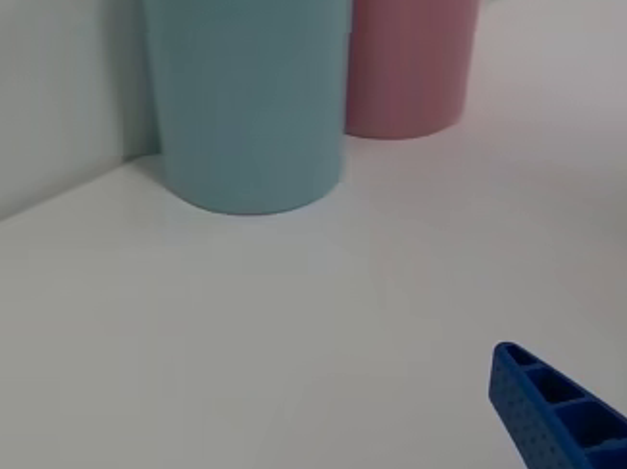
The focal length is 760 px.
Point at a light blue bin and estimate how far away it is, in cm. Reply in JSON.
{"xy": [249, 12], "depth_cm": 49.5}
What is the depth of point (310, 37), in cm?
52.0
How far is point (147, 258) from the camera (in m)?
0.551
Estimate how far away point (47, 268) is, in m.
0.549
